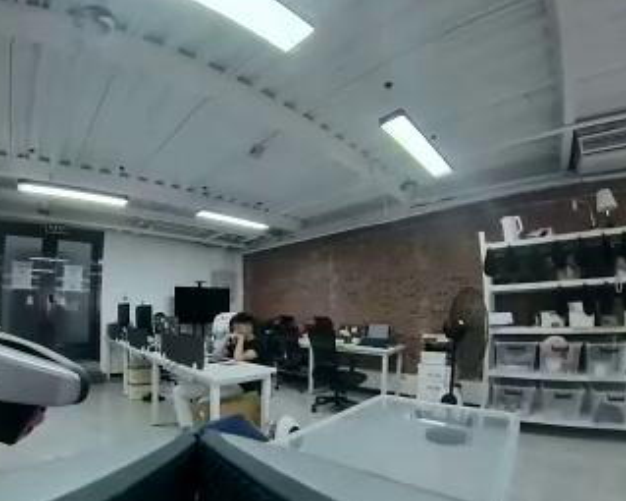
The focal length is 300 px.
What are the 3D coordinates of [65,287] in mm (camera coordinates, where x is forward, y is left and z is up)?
(3548, 3864, -519)

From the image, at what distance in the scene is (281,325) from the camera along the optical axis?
437.0cm

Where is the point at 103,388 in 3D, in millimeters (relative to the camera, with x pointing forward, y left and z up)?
(3137, 2859, -1957)

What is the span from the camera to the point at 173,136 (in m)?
2.532

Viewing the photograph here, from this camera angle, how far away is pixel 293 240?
18.180 feet

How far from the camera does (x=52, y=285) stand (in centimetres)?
338.1

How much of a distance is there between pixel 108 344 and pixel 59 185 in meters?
2.980

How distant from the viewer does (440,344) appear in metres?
3.525

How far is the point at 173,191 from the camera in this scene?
11.775 ft

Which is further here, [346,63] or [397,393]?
[397,393]

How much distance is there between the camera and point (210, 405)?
1814 mm

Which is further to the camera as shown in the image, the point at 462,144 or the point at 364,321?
the point at 364,321

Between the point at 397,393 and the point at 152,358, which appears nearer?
the point at 152,358

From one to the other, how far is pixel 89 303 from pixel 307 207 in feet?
13.046

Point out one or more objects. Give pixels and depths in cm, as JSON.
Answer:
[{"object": "container", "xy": [426, 446], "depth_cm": 83.5}]

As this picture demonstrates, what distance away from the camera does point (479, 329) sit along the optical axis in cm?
357.2

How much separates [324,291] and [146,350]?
10.122 ft

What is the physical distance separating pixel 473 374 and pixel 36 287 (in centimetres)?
628.6
